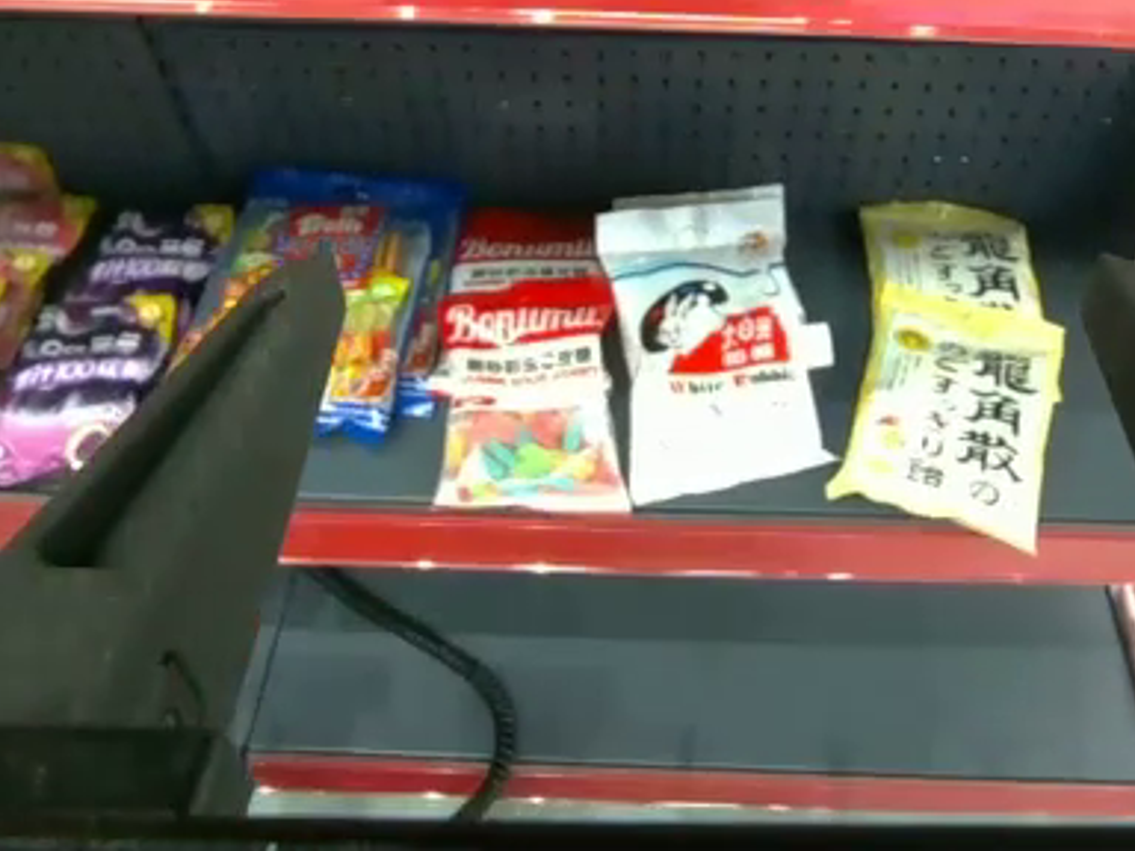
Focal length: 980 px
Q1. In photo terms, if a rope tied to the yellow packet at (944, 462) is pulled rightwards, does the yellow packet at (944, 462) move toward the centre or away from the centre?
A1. away from the centre

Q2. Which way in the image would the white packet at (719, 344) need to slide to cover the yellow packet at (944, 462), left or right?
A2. right

